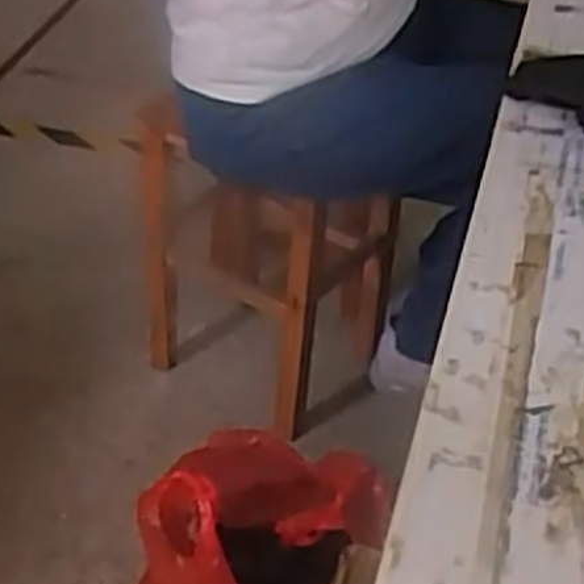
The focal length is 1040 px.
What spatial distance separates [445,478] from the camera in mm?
529

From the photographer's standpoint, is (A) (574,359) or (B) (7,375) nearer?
(A) (574,359)

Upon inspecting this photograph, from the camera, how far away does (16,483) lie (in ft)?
5.135

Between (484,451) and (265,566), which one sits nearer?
(484,451)

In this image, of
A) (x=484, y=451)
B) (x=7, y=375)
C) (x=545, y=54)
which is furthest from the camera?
(x=7, y=375)

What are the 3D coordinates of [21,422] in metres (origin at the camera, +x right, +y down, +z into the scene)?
(-0.434, 0.210, 1.641)

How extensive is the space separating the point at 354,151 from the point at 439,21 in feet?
0.693

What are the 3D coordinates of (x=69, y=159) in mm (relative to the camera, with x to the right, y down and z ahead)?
(-550, -326, 2563)

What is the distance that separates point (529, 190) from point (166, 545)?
595mm

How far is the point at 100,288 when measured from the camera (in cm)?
196.6

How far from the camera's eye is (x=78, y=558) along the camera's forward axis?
1.405 meters

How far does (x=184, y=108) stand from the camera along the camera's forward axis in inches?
52.26

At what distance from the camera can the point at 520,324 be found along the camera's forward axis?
622 millimetres

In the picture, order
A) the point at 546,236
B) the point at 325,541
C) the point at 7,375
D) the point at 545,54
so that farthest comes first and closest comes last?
the point at 7,375, the point at 325,541, the point at 545,54, the point at 546,236

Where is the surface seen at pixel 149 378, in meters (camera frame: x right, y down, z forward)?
(-0.243, 0.147, 1.760)

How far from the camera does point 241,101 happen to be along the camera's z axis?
1.260m

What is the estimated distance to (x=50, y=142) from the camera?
2617 mm

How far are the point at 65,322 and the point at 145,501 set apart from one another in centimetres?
88.9

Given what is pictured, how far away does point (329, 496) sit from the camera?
3.792 ft

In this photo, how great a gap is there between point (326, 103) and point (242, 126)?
10.9 cm

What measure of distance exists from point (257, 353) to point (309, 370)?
0.314 feet

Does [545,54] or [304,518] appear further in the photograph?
[304,518]

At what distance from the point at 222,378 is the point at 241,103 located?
59.3cm
